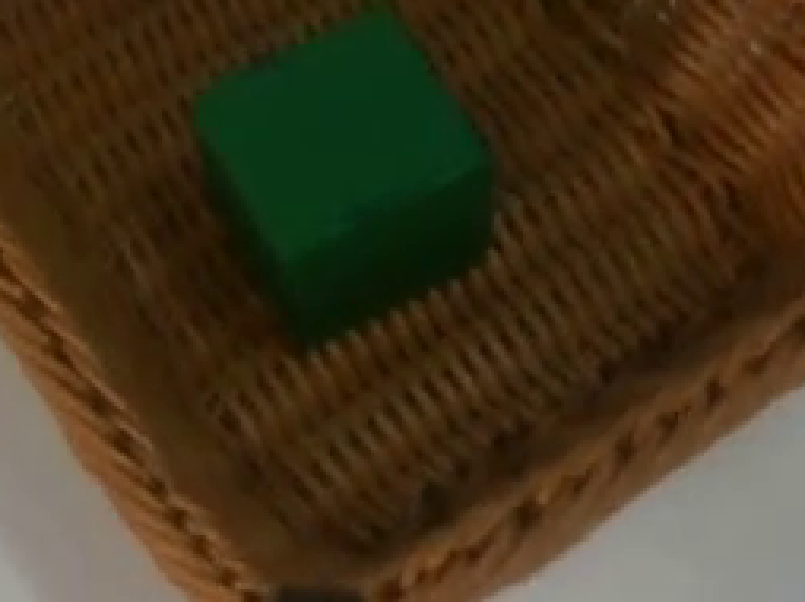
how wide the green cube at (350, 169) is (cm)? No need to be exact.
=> 5 centimetres
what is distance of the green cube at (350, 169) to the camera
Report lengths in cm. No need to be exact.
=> 41 centimetres
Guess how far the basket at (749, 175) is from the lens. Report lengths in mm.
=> 456 millimetres
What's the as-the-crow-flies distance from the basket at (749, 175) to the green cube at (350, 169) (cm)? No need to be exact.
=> 10 centimetres
